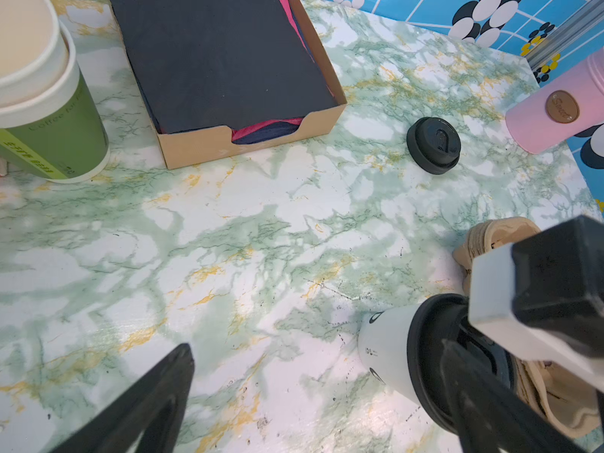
Query: Estimate the distance between the camera and the white cup near column 382, row 353. [cm] Answer in JSON.
Result: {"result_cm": 23.3}
Query: How far away does the spot at pixel column 237, row 230 sit from the point where this was shot (cm)? Answer in JSON.
Result: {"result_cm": 27.6}
Query: what depth is the spot at pixel column 27, row 426 at
[cm] Answer in JSON.
Result: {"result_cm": 19.6}
Query: depth from camera for the spot at pixel column 107, row 380
[cm] Answer in JSON.
Result: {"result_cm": 21.5}
Query: How far is it from the spot at pixel column 538, row 21 over to the white cup near column 382, row 353 (cm)? Answer in JSON.
Result: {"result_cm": 82.4}
Query: If I drew a straight line from the spot at pixel column 90, row 358 to the spot at pixel column 107, row 380, how long would it be (cm)? Answer in JSON.
Result: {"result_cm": 2.1}
Query: Judging by depth only, is the spot at pixel column 228, row 176 nearer to the viewer than the spot at pixel column 228, row 367? Answer in JSON.
Result: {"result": false}
